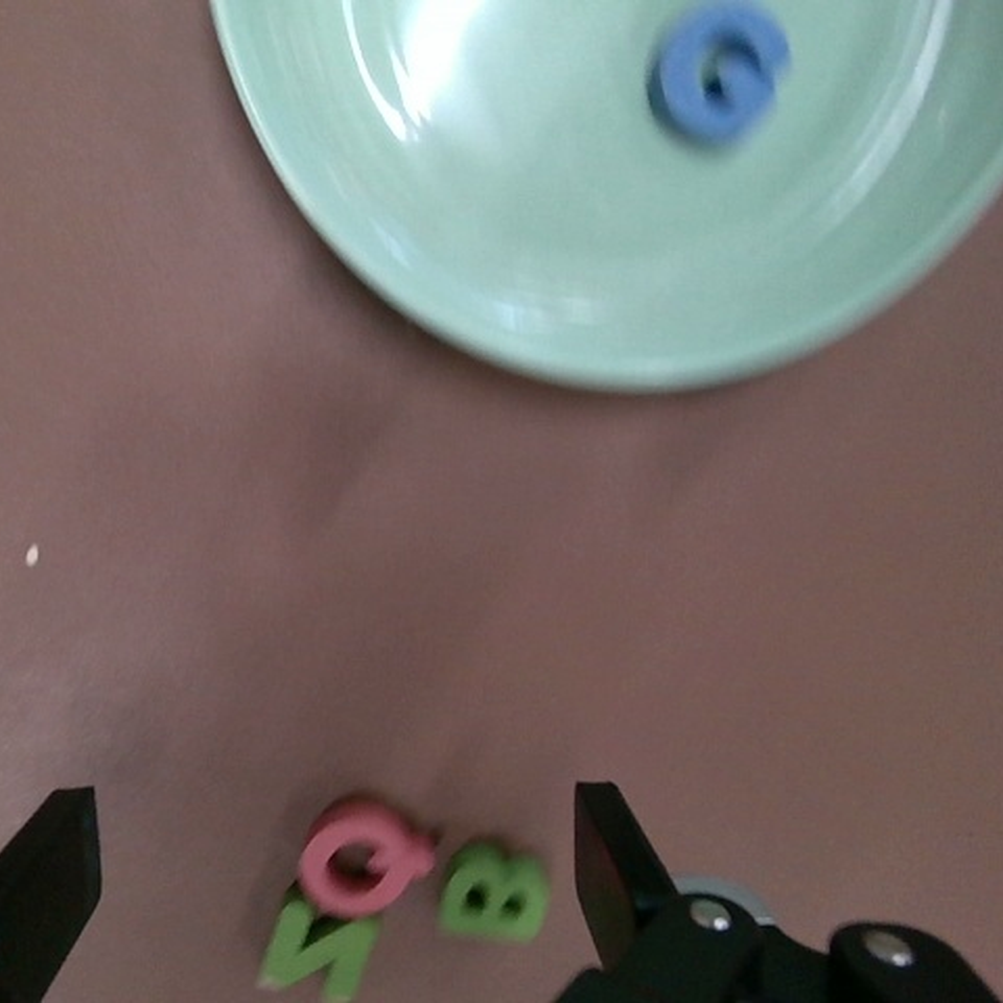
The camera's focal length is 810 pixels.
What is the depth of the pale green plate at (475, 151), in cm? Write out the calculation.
Real span ≈ 16.8 cm
Opposite edges: (291, 194), (993, 194)
Span in pixels = 993 - 291 = 702 px
Distance from the camera = focal length × real span / span in pixels = 810 × 16.8 / 702 = 19.4 cm
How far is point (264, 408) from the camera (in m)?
0.216
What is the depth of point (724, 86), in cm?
19.9
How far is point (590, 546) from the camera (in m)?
0.230
